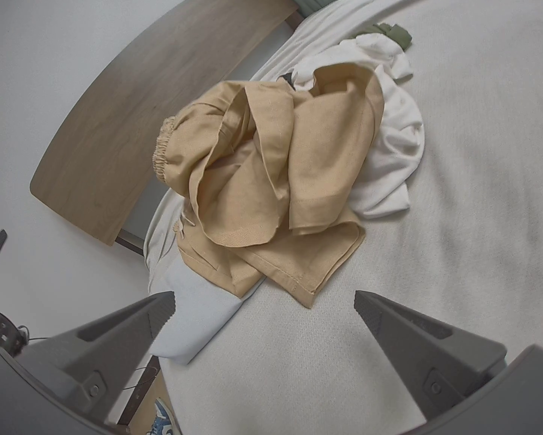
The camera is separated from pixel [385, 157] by 13.4 centimeters.
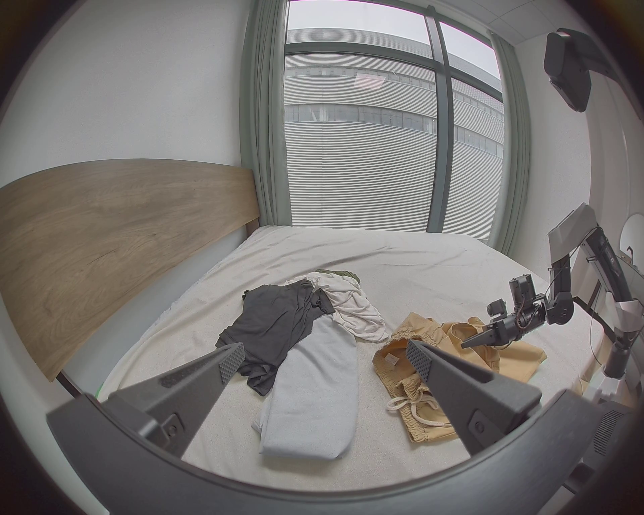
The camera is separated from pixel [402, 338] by 30.3 centimeters.
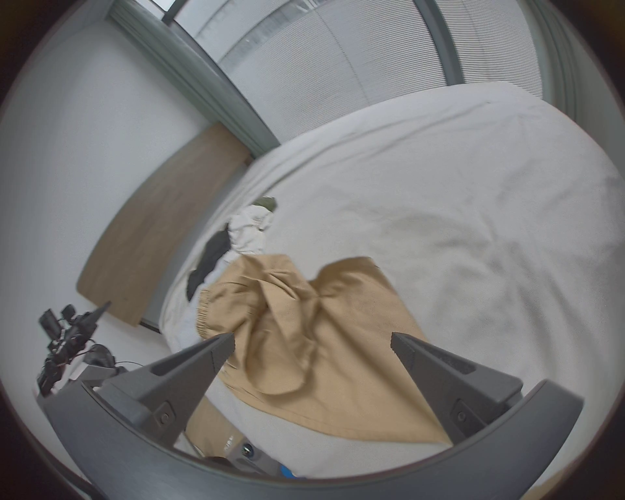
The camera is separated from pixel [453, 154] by 28.4 centimeters.
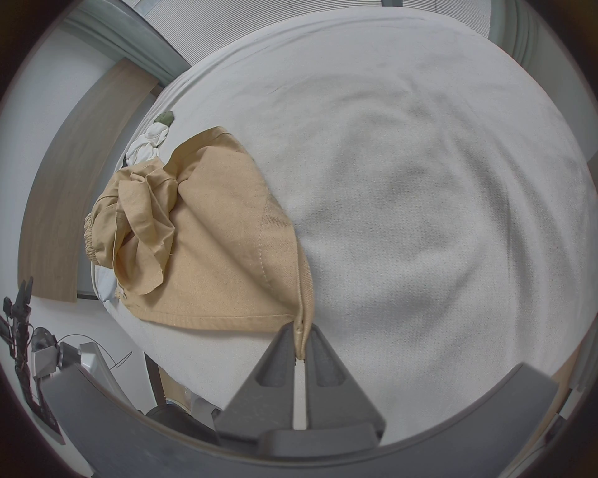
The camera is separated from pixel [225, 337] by 13.4 centimeters.
